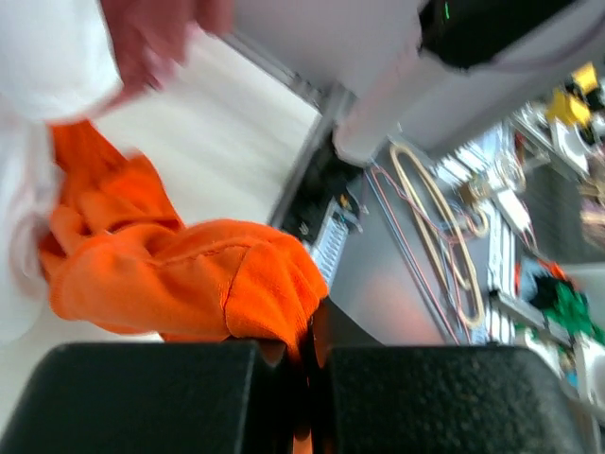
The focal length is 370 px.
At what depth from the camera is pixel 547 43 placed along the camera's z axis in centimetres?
61.2

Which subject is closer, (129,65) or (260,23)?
(129,65)

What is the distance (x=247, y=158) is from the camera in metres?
0.635

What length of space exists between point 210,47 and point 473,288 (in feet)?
2.347

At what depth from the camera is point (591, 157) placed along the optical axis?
4.092ft

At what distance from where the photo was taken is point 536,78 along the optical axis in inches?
26.33

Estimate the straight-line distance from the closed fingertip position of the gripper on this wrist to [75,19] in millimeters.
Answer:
227

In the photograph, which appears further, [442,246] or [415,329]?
[442,246]

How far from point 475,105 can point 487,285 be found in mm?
388

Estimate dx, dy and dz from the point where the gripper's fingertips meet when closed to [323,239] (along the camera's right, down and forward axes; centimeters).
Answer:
(3.3, -0.1, 49.9)

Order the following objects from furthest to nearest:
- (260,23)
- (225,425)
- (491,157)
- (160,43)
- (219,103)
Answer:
(491,157) → (260,23) → (219,103) → (160,43) → (225,425)

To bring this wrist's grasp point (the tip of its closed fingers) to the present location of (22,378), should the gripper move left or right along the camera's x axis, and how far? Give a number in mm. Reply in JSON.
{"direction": "left", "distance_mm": 301}

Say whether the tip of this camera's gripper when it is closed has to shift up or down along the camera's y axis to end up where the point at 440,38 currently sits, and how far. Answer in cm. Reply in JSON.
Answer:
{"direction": "up", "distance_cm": 19.7}

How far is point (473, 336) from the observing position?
0.735m

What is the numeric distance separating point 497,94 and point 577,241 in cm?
120.2

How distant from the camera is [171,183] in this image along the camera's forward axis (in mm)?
551

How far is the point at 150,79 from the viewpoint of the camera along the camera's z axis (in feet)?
1.922

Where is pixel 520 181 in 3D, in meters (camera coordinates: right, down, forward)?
(0.481, -0.109, 0.822)

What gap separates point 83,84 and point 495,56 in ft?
1.161

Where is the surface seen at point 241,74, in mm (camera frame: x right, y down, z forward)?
(-123, -297, 702)

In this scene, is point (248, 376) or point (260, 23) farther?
point (260, 23)

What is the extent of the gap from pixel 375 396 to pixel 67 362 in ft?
0.092

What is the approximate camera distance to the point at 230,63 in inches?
27.54

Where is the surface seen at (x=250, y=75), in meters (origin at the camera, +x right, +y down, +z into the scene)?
(-0.106, -0.300, 0.714)

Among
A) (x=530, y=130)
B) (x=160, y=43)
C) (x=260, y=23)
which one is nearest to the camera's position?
(x=160, y=43)

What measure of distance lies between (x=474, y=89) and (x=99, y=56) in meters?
0.695

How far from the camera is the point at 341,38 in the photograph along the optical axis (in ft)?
2.428
